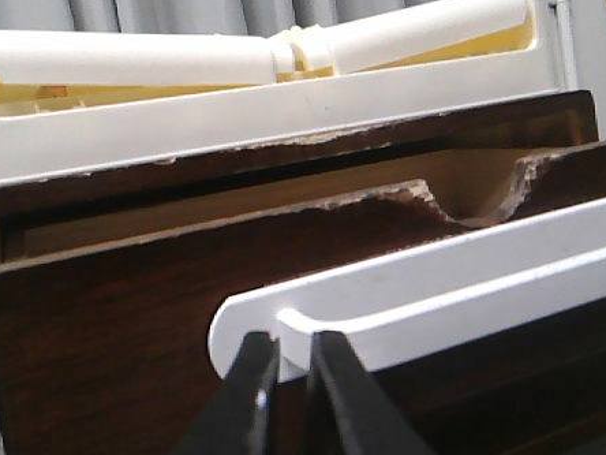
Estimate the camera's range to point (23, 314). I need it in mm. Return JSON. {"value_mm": 174}
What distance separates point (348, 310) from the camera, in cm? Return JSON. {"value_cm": 21.0}
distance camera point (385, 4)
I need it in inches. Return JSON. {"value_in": 38.8}
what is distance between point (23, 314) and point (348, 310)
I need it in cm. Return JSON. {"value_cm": 9.3}
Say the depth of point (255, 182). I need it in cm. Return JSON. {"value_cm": 33.1}
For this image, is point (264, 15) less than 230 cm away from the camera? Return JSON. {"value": true}
